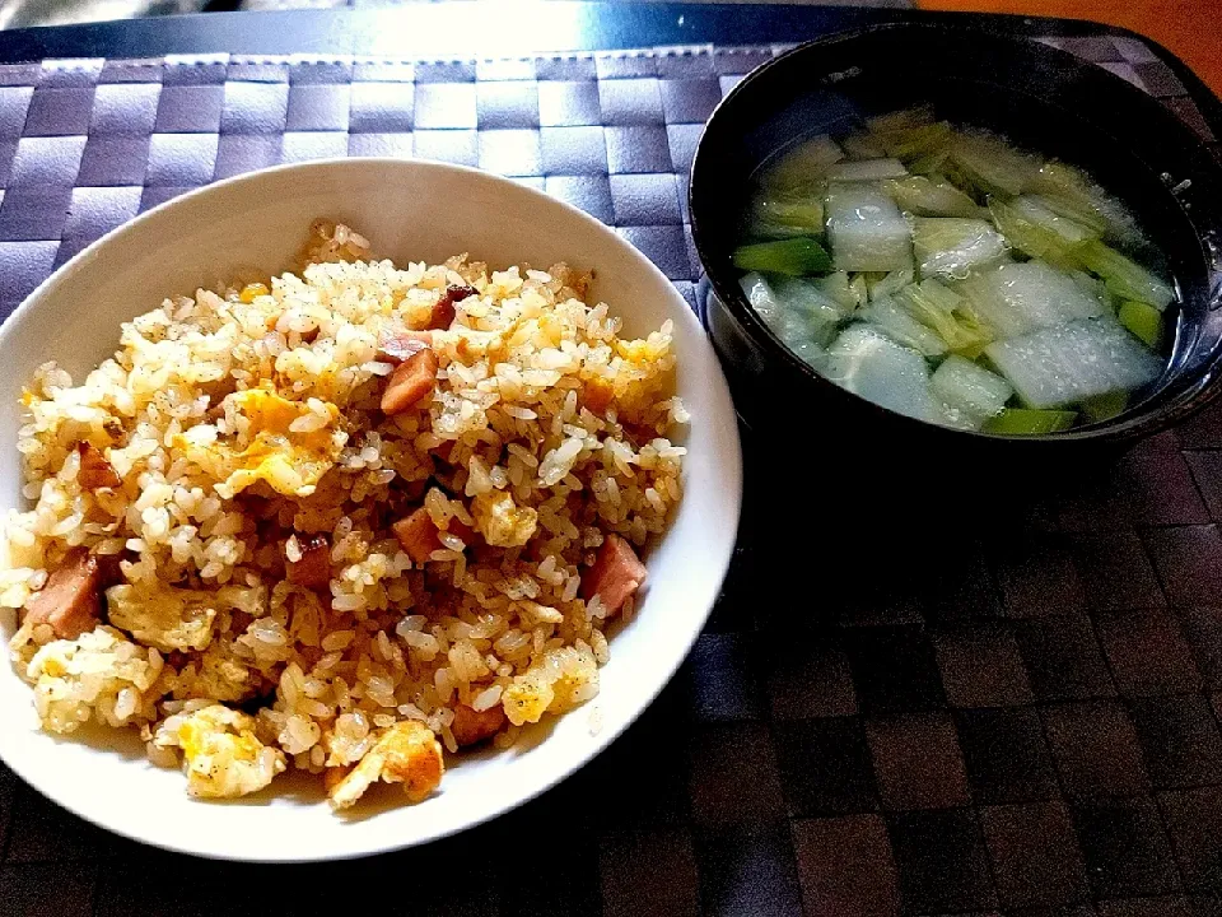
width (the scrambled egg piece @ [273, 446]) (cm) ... 2.6
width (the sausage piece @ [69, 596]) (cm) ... 1.9
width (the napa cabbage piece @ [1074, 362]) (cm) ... 2.1
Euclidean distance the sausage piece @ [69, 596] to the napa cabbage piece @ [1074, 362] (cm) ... 25.6
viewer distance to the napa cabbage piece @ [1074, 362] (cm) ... 35.3
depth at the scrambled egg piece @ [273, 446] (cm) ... 31.3
